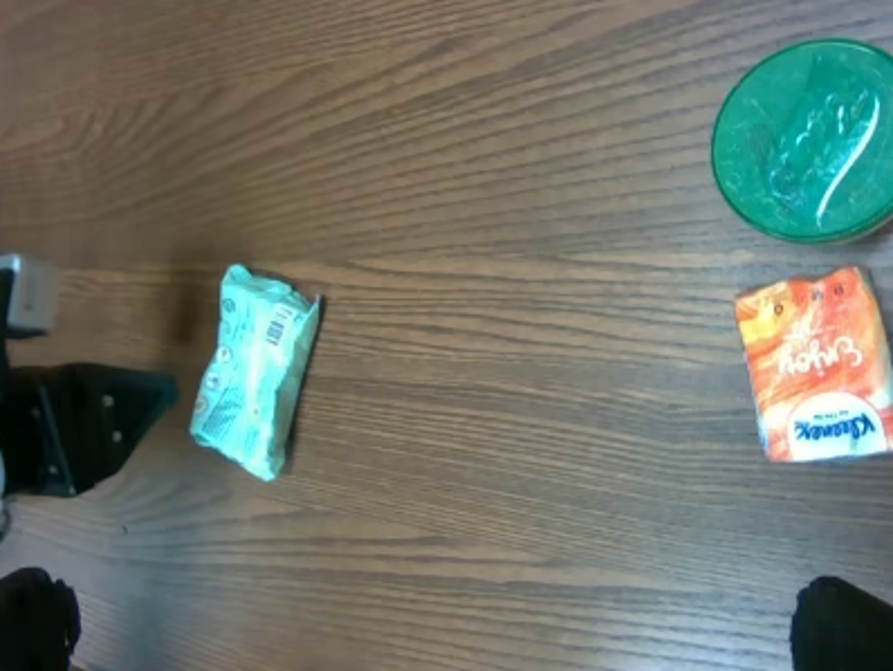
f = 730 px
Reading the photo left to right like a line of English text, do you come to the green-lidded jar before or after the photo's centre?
after
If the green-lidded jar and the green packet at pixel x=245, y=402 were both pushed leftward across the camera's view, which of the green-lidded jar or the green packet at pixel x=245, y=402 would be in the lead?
the green packet
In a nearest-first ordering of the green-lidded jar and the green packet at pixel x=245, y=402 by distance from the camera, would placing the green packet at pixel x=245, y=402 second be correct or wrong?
correct
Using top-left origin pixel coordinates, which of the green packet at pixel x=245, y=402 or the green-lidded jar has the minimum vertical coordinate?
the green-lidded jar
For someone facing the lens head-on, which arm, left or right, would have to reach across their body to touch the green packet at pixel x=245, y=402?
left
